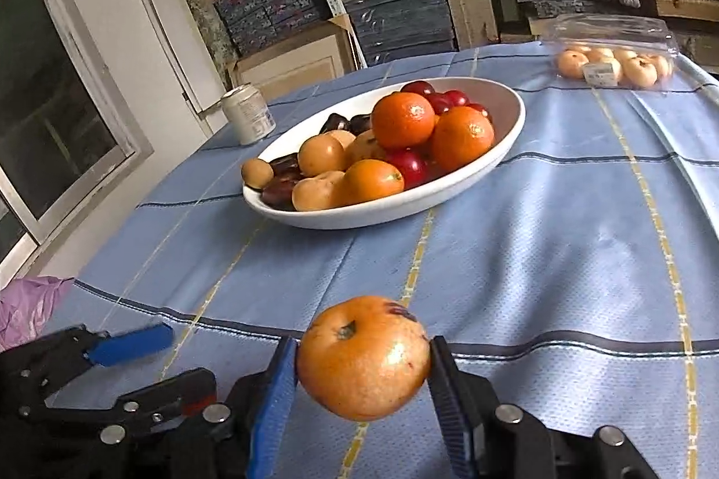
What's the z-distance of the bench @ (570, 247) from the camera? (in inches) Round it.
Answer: Around 7 inches
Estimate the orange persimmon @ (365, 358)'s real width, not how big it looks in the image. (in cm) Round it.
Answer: Around 4 centimetres
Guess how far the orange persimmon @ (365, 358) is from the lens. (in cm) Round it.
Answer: Around 10 centimetres
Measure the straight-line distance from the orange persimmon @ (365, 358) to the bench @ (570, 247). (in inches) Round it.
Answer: Around 6 inches
